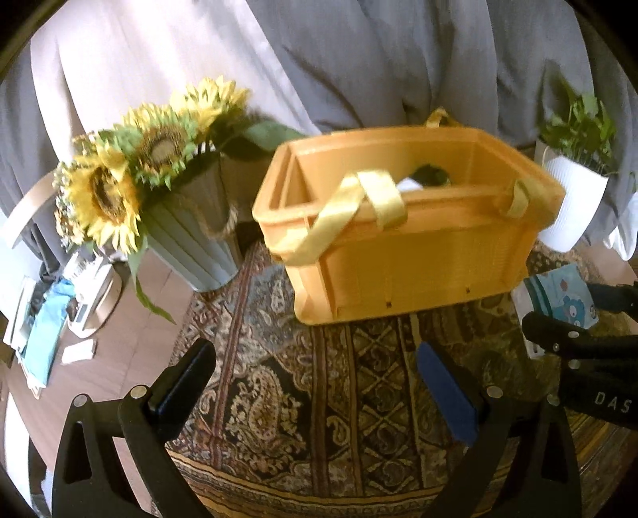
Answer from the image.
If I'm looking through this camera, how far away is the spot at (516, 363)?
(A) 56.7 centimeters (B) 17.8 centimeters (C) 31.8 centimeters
B
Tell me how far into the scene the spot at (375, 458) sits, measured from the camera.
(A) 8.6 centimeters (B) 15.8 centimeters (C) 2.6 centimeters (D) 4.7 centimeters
B
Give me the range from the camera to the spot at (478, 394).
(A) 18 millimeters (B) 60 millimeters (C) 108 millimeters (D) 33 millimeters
B
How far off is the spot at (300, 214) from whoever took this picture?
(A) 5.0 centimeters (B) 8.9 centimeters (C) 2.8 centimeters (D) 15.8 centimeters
D
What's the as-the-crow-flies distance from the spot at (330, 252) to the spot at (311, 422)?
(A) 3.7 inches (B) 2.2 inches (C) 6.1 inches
C
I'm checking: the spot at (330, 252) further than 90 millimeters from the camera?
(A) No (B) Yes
B
